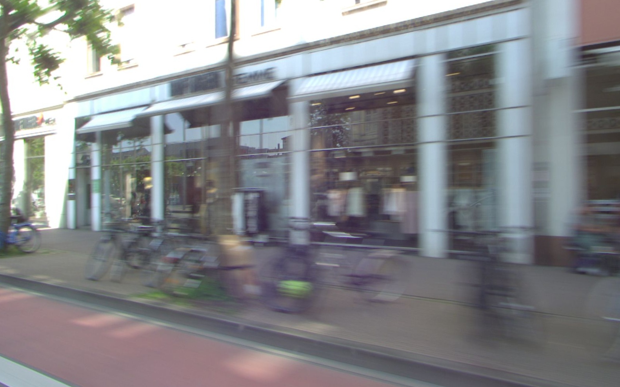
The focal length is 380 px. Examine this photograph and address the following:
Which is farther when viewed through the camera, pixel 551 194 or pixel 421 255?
pixel 421 255

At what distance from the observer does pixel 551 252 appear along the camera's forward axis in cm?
786

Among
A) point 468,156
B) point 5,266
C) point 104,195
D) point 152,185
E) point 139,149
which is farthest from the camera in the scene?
point 468,156

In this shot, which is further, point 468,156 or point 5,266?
point 468,156

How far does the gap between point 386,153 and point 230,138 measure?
1413 centimetres

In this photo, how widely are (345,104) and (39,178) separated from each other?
15.0 metres

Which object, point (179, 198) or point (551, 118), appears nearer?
point (551, 118)

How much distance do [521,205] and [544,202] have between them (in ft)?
1.30

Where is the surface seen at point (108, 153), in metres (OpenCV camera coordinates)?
(-7.96, -1.52, 14.89)

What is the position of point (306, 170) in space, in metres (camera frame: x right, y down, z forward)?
(-0.10, -0.60, 10.34)

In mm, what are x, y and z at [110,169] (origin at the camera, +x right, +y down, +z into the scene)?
(-7844, -901, 14911)

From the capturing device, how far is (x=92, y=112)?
14.9m

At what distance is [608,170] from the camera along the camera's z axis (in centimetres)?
1182

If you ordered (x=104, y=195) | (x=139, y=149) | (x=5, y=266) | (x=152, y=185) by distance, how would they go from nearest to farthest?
(x=5, y=266) < (x=152, y=185) < (x=104, y=195) < (x=139, y=149)

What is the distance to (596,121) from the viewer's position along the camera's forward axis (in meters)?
12.1

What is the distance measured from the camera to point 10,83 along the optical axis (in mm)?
9258

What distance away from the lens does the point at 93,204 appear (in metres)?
14.9

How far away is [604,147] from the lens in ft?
39.3

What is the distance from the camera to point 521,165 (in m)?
8.04

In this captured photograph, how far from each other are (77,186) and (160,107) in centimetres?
630

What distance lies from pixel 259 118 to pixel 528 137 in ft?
23.1

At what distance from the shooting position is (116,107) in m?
14.2

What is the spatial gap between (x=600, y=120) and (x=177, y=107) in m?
12.8
